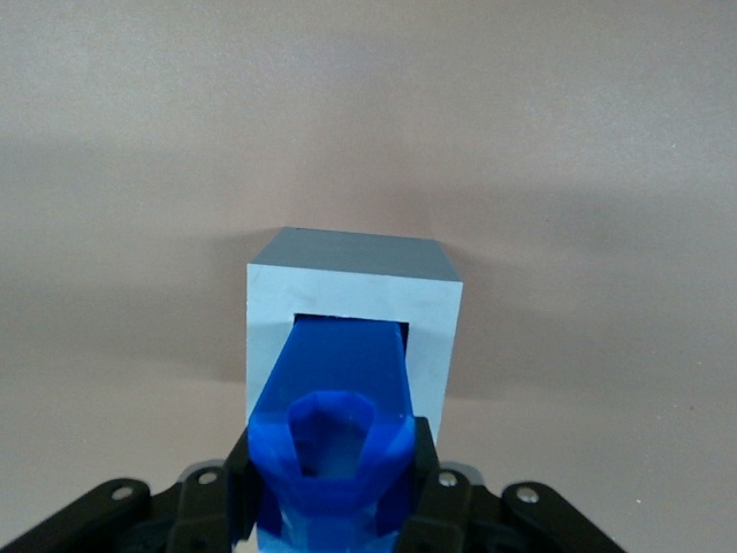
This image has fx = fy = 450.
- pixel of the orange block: Can't see any orange block
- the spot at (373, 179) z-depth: 25 cm
